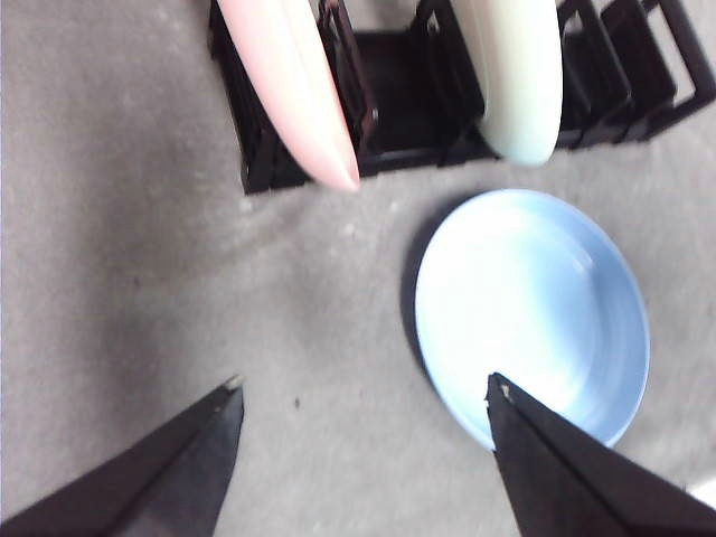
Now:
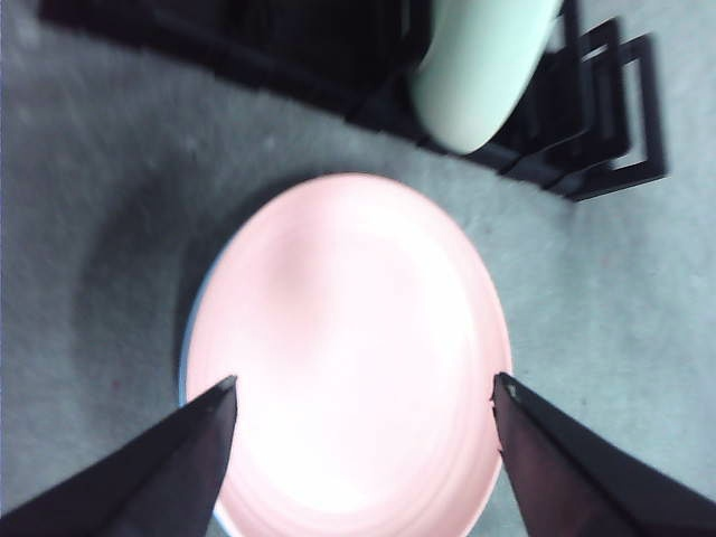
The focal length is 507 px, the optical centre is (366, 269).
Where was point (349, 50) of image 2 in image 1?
[424, 116]
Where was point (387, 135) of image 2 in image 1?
[471, 163]
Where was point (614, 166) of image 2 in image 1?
[671, 105]
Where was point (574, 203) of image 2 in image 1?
[648, 143]
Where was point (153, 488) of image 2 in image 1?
on the gripper
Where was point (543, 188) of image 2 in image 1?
[614, 144]
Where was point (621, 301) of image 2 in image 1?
out of view
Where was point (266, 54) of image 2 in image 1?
[376, 152]
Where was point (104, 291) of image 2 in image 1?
[337, 339]
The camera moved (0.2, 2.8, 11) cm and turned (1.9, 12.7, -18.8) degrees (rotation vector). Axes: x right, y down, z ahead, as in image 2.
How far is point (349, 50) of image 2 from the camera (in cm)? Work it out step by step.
Same point in image 1: (424, 116)
Lens distortion: small
Without the rotation = (424, 116) rotated by (-1.9, -12.7, 18.8) degrees = (356, 144)
Disparity in y = 144 - 50 = 94 px
Pixels from centre = 144 - 269 = -125 px
Depth = (focal length × move down - pixels from centre × move ahead) / disparity = (507 × 2.8 - (-125) × 11) / 94 = (1419.6 - (-1375)) / 94 = 2794.6 / 94 = 29.7 cm
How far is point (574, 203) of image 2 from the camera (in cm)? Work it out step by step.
Same point in image 1: (648, 143)
Lens distortion: small
Without the rotation = (648, 143) rotated by (-1.9, -12.7, 18.8) degrees = (535, 242)
Disparity in x = 535 - 574 = -39 px
Pixels from centre = 535 - 366 = 169 px
Depth = (focal length × move right - pixels from centre × move ahead) / disparity = (507 × 0.2 - 169 × 11) / (-39) = (101.4 - 1859) / (-39) = -1757.6 / (-39) = 45.1 cm
